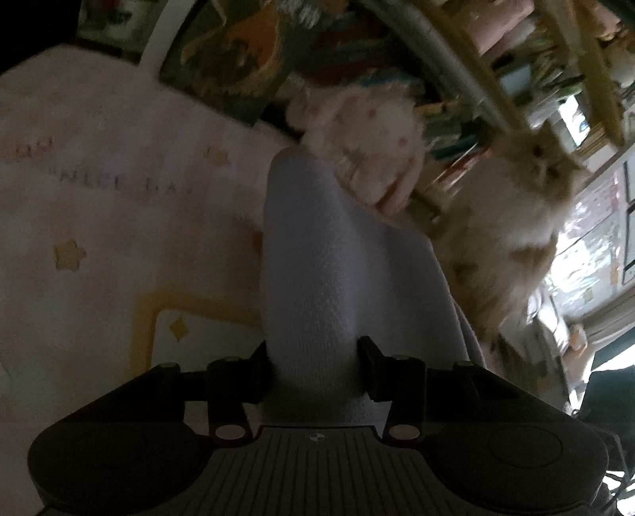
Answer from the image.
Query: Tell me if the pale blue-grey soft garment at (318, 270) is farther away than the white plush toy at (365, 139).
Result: no
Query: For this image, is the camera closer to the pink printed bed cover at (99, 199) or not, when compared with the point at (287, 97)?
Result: yes
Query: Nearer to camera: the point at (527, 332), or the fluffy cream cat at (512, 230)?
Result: the fluffy cream cat at (512, 230)
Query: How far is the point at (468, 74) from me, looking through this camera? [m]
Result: 0.352 m
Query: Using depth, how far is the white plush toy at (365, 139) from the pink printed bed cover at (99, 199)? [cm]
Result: 35.1 cm
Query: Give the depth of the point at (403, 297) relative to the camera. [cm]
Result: 20.3 cm
